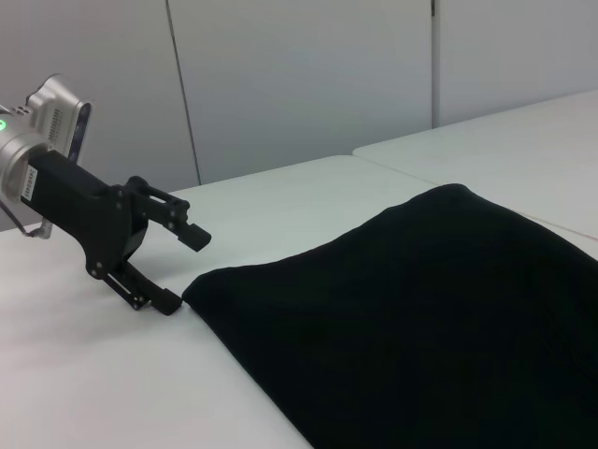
Operator: Relative to the camera, is pixel x=561, y=418 farther off than pixel x=246, y=299?
Robot: No.
Operator: What depth does the camera see pixel x=31, y=265 at? (in centimeters) No need to be exact.
Robot: 57
Operator: what depth is pixel x=46, y=335 at
(in centimeters) No need to be exact.
Robot: 44
Operator: Tell me if pixel x=397, y=368 is beyond 70 cm from the camera.
Robot: No.
Operator: i need the depth for pixel x=345, y=287
(in centimeters) No need to be exact.
Robot: 43
